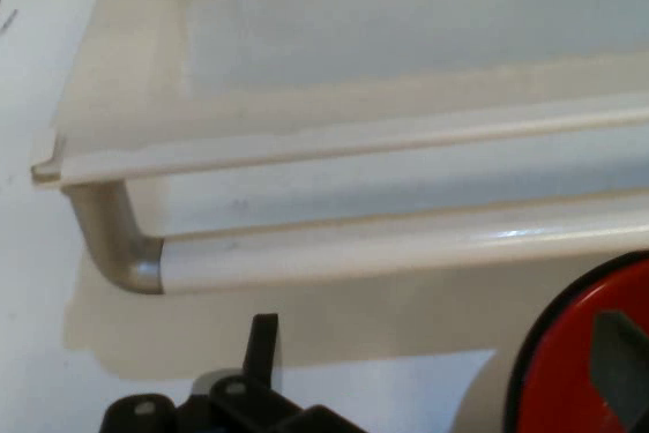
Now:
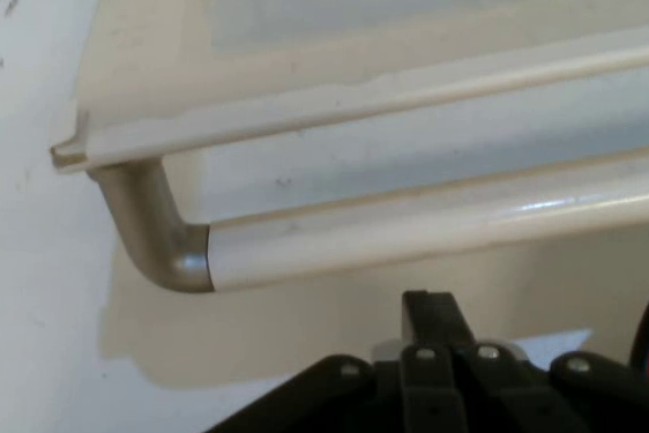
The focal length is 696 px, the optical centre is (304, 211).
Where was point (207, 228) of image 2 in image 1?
[161, 240]
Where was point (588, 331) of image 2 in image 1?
[492, 351]
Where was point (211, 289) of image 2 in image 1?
[161, 292]
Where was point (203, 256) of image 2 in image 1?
[156, 265]
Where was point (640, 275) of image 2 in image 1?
[539, 305]
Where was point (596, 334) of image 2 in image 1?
[498, 354]
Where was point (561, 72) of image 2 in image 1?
[447, 136]
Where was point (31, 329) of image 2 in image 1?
[3, 320]
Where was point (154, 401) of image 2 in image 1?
[108, 390]
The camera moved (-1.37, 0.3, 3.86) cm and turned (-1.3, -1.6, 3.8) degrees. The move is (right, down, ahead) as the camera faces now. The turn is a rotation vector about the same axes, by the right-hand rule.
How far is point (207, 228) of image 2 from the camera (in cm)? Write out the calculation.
In image 1: (161, 240)
Lens distortion: small
Without the rotation = (161, 240) rotated by (1.3, 1.6, -3.8) degrees = (183, 233)
Disparity in x = 183 − 207 = -24 px
Pixels from centre = 183 − 304 = -121 px
Depth = (focal length × move right − pixels from centre × move ahead) / disparity = (696 × (-1.37) − (-121) × 3.86) / (-24) = (-953.52 − (-467.06)) / (-24) = -486.46 / (-24) = 20.3 cm
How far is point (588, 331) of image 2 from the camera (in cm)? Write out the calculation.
In image 1: (492, 351)
Lens distortion: small
Without the rotation = (492, 351) rotated by (1.3, 1.6, -3.8) degrees = (521, 322)
Disparity in x = 521 − 588 = -67 px
Pixels from centre = 521 − 304 = 217 px
Depth = (focal length × move right − pixels from centre × move ahead) / disparity = (696 × (-1.37) − 217 × 3.86) / (-67) = (-953.52 − 837.62) / (-67) = -1791.14 / (-67) = 26.7 cm
